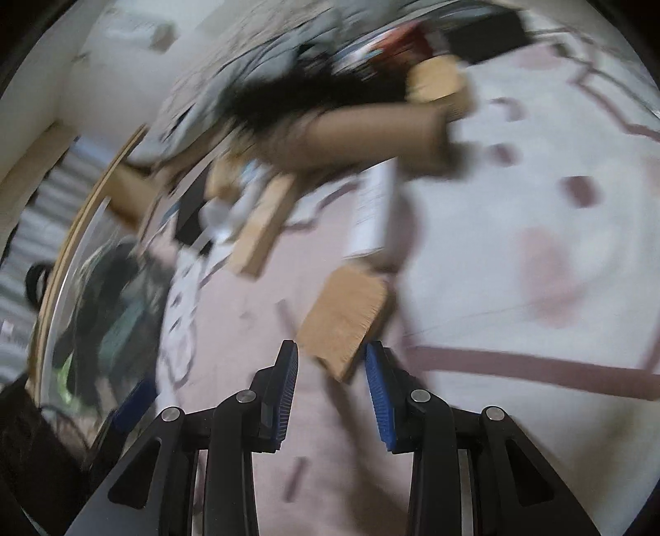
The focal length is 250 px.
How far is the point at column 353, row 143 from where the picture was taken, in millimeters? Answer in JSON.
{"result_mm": 153}
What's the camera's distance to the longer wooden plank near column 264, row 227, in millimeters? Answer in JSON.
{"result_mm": 209}
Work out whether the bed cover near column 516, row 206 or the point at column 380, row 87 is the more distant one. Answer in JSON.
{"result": "point at column 380, row 87"}
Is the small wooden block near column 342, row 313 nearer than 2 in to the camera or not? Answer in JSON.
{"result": false}
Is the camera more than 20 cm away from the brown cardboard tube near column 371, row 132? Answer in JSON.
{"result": false}
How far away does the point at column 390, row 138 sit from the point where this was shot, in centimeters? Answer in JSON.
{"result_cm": 13.3}
